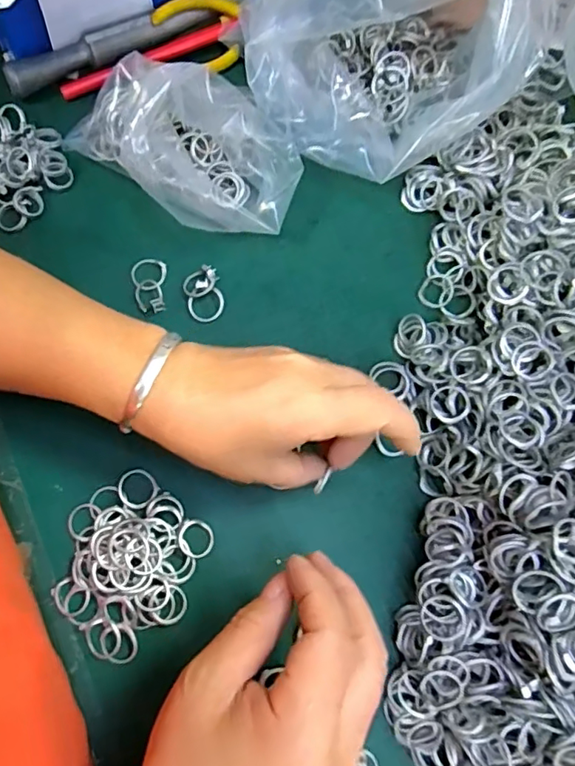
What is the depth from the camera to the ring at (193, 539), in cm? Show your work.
Opposite edges: (196, 519), (196, 560)
Real span across the line of sight ~ 2.3 cm
Span in the image = 560 - 519 = 41 px
Focal length ~ 560 px
Distance from the camera = focal length * real span / span in the image = 560 * 2.3 / 41 = 31.4 cm
